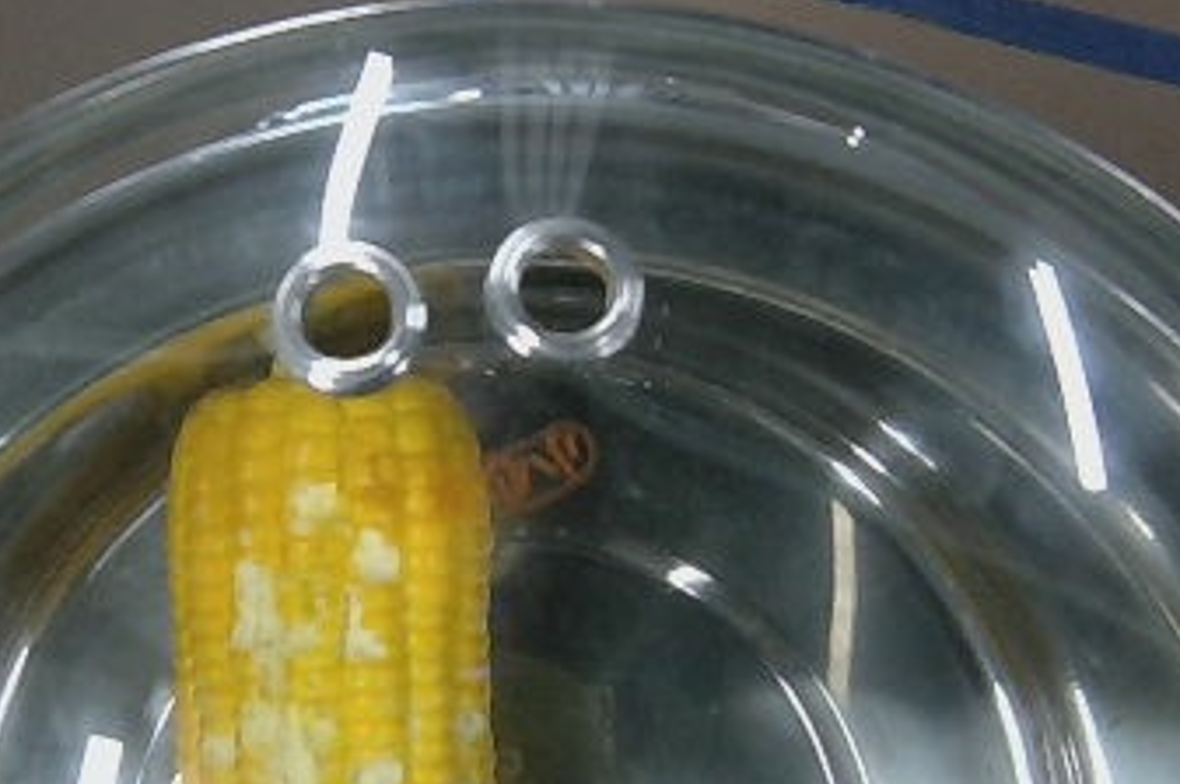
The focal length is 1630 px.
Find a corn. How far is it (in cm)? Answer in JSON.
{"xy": [330, 516], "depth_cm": 23.7}
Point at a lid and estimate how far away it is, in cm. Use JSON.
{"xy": [985, 621], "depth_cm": 25.0}
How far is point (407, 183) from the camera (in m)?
0.197
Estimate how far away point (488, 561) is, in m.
0.255
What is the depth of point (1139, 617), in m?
0.214
